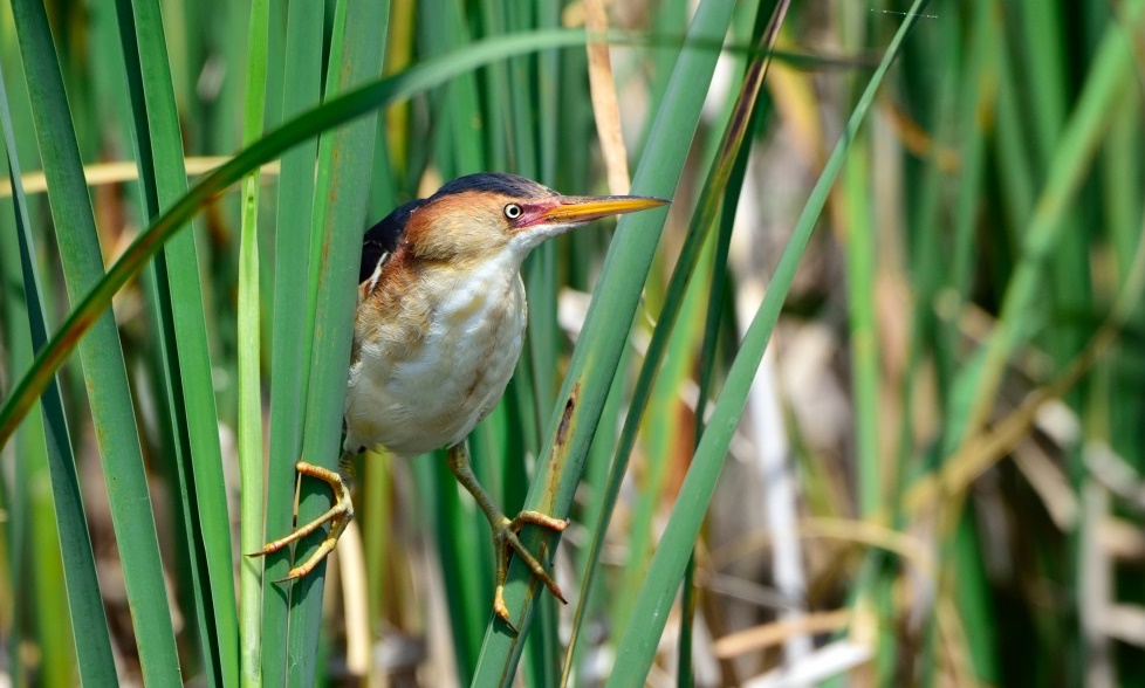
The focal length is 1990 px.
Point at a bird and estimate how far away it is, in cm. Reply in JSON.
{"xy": [447, 341], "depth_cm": 77.1}
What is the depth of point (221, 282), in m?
0.938
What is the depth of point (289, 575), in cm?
63.3
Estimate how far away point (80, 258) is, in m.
0.595
